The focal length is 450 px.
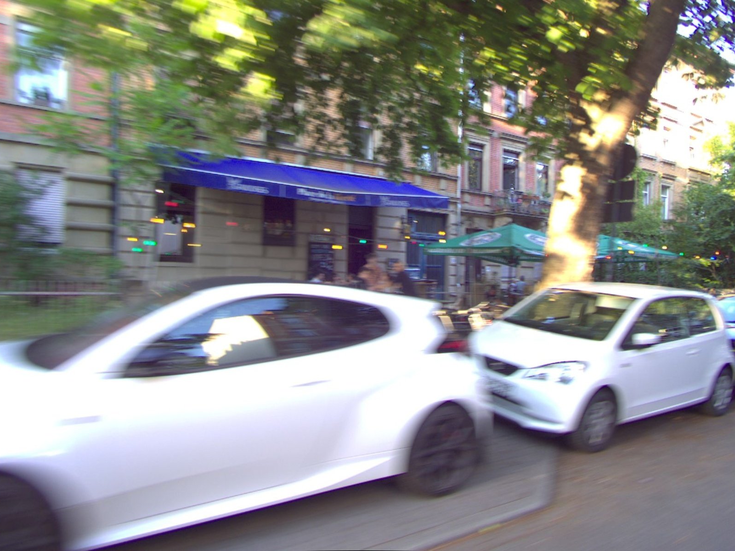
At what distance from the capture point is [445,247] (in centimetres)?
1394

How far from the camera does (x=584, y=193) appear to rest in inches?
268

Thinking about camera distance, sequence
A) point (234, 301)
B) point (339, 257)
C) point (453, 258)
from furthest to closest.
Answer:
point (453, 258)
point (339, 257)
point (234, 301)

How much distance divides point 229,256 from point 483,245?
7664 mm

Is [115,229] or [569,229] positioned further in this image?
[115,229]

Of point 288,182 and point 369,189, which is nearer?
point 288,182

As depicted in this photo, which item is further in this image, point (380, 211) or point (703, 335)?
point (380, 211)

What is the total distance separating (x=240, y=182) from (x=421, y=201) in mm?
5807

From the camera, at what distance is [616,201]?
7.68 metres

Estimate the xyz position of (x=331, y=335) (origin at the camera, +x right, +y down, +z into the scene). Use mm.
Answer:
(-231, 377, 2939)

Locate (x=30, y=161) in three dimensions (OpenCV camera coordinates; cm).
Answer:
(-859, -278, 1148)

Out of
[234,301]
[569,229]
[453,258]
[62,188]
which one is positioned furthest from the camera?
[453,258]

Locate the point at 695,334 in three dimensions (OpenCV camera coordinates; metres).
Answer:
(3.68, 0.63, 5.10)

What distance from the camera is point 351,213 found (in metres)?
16.6

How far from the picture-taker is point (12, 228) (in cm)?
978

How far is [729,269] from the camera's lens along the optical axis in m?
18.5

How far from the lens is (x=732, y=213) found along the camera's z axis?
54.7 ft

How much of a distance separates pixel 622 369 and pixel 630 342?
0.98ft

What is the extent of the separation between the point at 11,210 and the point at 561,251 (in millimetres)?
10864

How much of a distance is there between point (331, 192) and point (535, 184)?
13.5 m

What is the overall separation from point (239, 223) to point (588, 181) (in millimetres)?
9826

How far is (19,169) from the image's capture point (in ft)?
37.8

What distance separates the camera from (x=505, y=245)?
38.6ft
